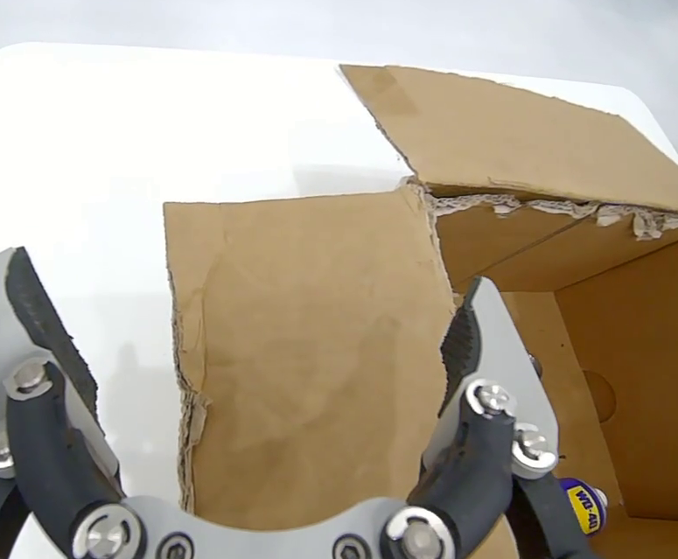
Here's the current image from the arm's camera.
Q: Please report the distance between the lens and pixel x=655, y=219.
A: The camera is 317 mm from pixel x=655, y=219.
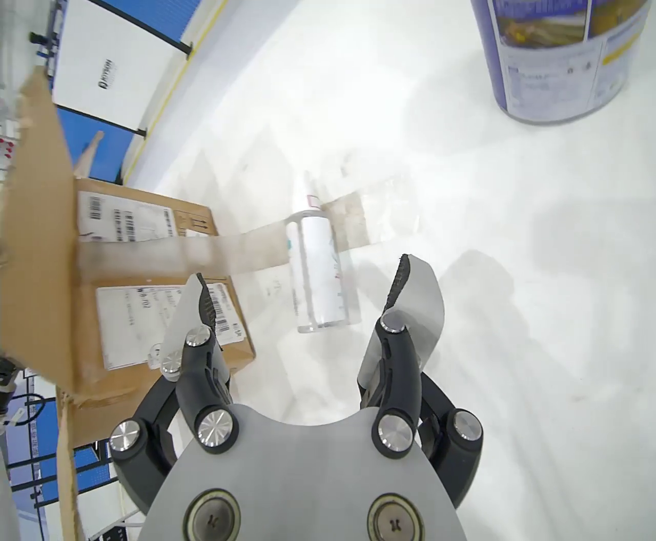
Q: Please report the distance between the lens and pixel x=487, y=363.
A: The camera is 137 mm from pixel x=487, y=363.
